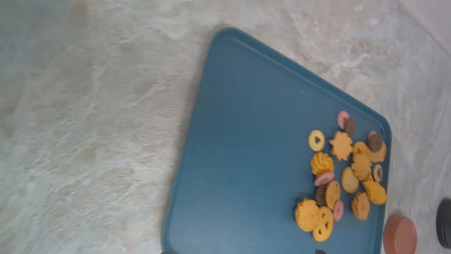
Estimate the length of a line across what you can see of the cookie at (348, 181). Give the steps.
Actual size ≈ 4.1 cm
Edge pixels: (342, 171), (355, 191)
Size in the image = √((355 − 342)² + (191 − 171)²) = 24 px
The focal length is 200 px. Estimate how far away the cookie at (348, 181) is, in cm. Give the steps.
Depth = focal length × actual size ÷ size in the image = 200 × 4.1 ÷ 24 = 34.2 cm
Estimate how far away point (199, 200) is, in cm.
22.2
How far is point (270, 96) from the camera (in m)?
0.271
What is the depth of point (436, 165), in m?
0.494
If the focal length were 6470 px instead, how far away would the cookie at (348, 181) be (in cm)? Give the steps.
Depth = focal length × actual size ÷ size in the image = 6470 × 4.1 ÷ 24 = 1105.3 cm
